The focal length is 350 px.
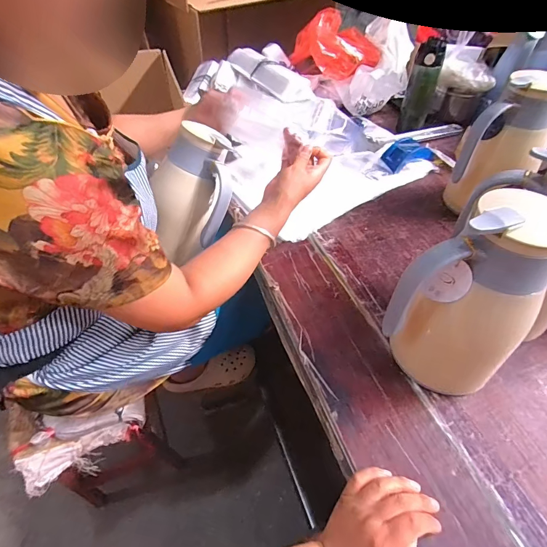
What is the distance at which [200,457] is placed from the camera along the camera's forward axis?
1.003 m

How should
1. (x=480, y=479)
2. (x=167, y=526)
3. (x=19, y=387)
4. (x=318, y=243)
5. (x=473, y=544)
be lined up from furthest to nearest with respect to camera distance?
1. (x=167, y=526)
2. (x=318, y=243)
3. (x=19, y=387)
4. (x=480, y=479)
5. (x=473, y=544)

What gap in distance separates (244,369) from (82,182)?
0.767 meters

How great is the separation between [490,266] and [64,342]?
1.838 ft

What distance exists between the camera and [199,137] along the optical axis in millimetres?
568

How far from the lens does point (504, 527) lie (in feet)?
1.230

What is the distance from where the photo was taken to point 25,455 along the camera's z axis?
0.630m

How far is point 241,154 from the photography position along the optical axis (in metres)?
0.883

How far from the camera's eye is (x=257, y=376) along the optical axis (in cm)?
111.9

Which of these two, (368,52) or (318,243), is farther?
(368,52)

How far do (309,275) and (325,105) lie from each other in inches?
14.64

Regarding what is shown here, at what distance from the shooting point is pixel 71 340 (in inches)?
20.61

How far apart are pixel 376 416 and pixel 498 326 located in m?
0.182

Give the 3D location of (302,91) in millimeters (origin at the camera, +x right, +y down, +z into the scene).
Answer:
(74, -471, 914)

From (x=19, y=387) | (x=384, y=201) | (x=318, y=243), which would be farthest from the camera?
(x=384, y=201)

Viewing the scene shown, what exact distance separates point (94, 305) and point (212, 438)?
0.785 metres

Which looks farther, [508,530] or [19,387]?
[19,387]

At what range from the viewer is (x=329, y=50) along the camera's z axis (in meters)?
0.942

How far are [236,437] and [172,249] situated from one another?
2.222ft

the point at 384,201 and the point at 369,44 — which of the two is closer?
the point at 384,201

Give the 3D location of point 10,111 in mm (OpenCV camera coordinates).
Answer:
(-226, -139, 303)

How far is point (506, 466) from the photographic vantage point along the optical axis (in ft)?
1.364

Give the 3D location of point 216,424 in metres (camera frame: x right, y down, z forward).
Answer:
(-0.171, 0.453, 1.059)
